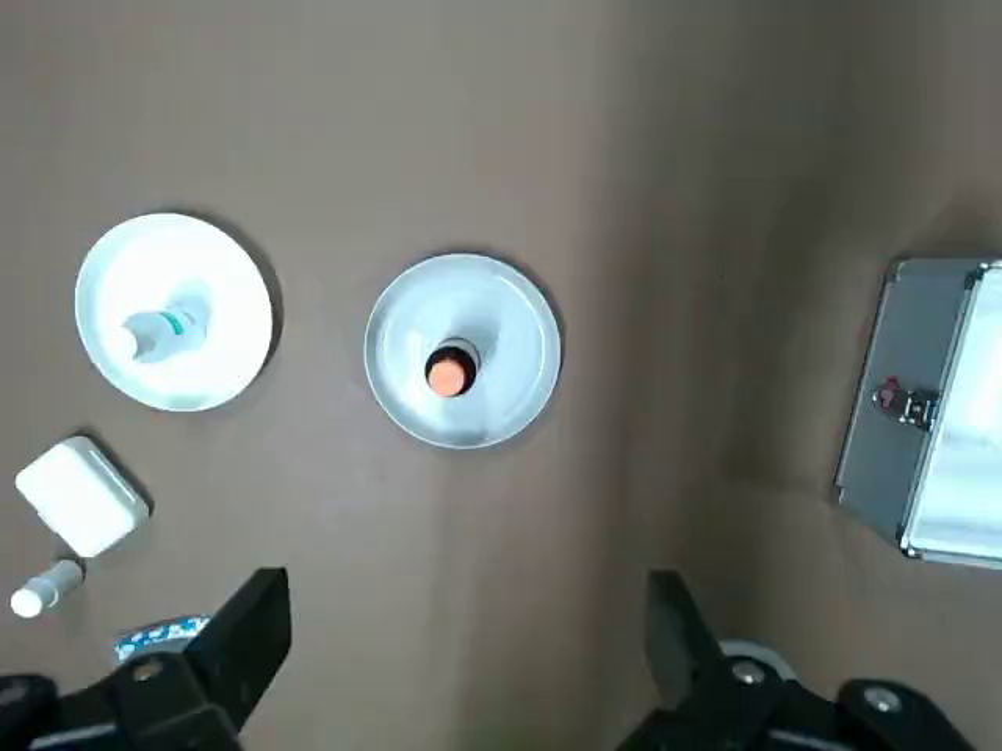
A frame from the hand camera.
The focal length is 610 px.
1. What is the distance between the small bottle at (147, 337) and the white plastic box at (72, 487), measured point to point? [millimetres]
About 199 millimetres, straight-line.
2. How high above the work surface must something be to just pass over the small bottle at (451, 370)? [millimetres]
It reaches 104 millimetres.
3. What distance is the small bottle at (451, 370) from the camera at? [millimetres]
It's roughly 488 millimetres from the lens.
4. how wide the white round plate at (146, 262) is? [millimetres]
My estimate is 182 millimetres.
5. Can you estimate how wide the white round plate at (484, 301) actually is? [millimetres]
About 183 millimetres.
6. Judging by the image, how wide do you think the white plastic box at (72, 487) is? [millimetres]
roughly 107 millimetres
